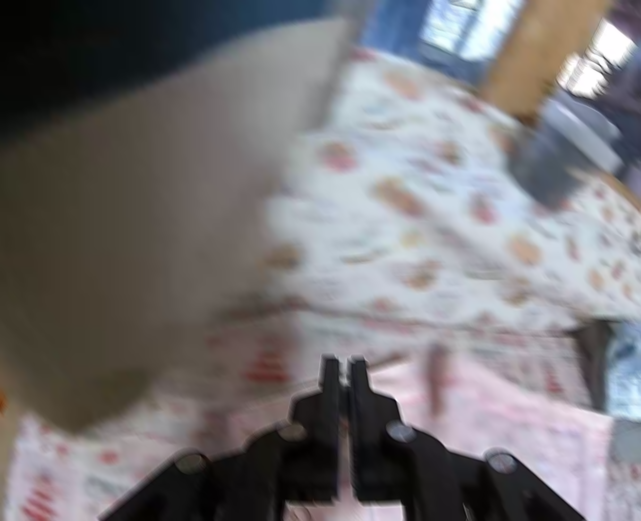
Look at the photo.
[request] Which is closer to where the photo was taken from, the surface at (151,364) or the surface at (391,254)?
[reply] The surface at (151,364)
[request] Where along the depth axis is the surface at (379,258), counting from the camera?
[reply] About 28.3 centimeters
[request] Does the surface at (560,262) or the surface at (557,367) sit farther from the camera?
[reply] The surface at (557,367)
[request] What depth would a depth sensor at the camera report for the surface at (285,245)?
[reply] About 26.8 centimeters
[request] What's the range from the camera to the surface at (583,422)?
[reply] About 28.0 centimeters
